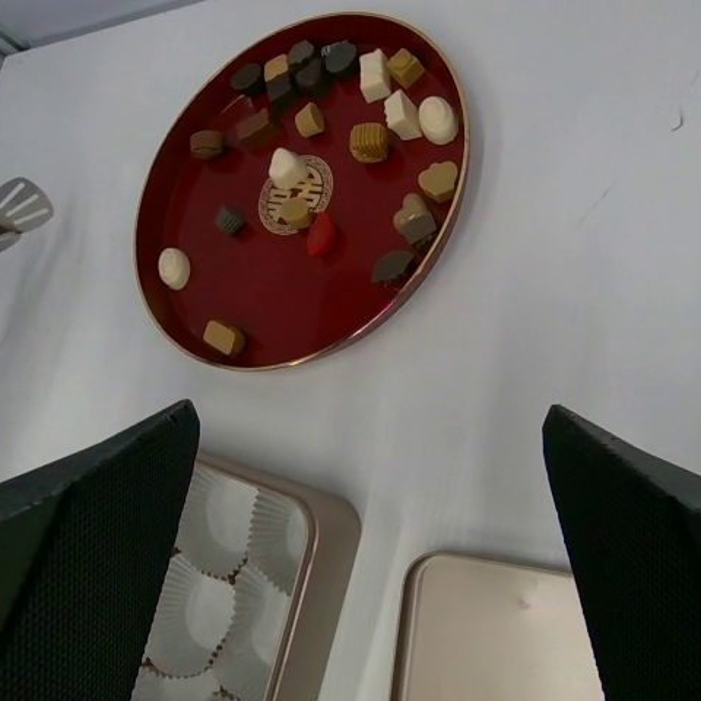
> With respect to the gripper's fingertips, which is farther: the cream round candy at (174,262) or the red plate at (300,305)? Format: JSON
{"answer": "cream round candy"}
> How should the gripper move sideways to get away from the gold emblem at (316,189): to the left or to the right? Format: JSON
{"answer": "right"}
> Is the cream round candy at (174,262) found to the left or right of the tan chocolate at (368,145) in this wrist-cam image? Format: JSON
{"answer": "left"}
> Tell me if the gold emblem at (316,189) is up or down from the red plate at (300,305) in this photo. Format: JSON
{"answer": "up"}
